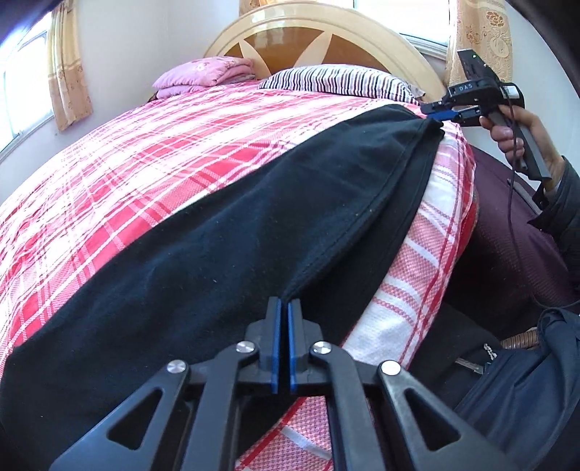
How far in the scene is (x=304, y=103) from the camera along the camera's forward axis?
51.3 cm

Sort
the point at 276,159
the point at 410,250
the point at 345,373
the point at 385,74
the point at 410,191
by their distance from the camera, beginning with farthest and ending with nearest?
the point at 385,74 → the point at 276,159 → the point at 410,191 → the point at 410,250 → the point at 345,373

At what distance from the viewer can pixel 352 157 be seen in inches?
8.45

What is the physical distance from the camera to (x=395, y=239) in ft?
0.513

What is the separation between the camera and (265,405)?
0.094 m

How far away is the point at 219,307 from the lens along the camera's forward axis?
0.124 m

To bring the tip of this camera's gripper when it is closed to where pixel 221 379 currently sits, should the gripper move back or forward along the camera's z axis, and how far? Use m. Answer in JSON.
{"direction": "back", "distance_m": 0.071}

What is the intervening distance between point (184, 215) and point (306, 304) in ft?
0.410

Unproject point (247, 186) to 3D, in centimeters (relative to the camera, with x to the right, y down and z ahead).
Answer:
(-3.2, -5.4, 19.3)

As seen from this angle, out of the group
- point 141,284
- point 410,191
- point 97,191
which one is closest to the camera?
point 141,284

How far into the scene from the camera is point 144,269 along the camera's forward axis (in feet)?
0.471

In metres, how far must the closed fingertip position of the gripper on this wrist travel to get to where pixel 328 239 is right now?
0.055

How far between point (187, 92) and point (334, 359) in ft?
4.464

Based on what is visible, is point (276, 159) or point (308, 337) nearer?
point (308, 337)

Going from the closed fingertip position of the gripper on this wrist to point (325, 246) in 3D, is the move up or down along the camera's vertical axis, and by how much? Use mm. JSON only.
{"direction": "up", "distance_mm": 35}

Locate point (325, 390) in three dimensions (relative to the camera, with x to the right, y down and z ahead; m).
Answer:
(0.015, 0.050, 0.065)

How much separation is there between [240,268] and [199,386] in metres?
0.086

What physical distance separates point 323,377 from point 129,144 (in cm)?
56.0

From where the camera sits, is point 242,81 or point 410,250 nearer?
point 410,250

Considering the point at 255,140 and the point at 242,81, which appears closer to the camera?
the point at 255,140

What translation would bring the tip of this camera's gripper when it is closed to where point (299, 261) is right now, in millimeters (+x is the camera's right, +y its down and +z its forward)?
(11, -25, 13)

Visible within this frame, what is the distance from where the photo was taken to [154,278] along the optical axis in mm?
134

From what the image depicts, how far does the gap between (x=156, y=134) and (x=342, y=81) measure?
2.071ft

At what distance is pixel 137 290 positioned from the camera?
5.12 inches

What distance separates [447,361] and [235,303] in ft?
0.628

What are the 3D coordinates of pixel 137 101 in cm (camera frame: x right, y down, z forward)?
(-140.9, -140.7, 144.7)

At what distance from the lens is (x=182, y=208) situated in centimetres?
20.0
